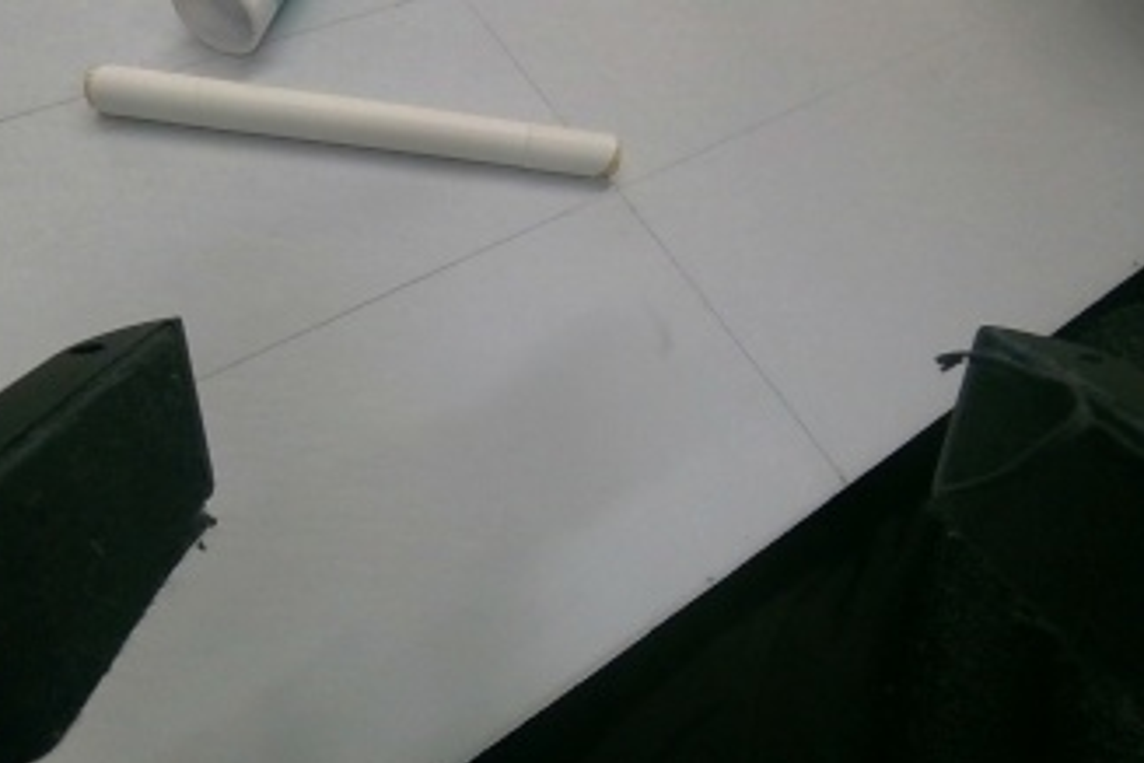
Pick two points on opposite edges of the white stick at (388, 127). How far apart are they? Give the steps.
Physical span ≈ 14.6 cm
Opposite edges: (84, 86), (618, 159)
Apparent span = √((618 - 84)² + (159 - 86)²) = 539 px
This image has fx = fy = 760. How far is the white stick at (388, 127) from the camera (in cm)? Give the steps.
Depth = focal length · physical span / apparent span = 760 · 14.6 / 539 = 20.6 cm
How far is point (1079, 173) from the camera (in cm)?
27.2
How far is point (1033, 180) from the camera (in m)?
0.266
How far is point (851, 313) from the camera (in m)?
0.227
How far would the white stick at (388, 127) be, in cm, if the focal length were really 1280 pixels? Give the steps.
Depth = focal length · physical span / apparent span = 1280 · 14.6 / 539 = 34.7 cm
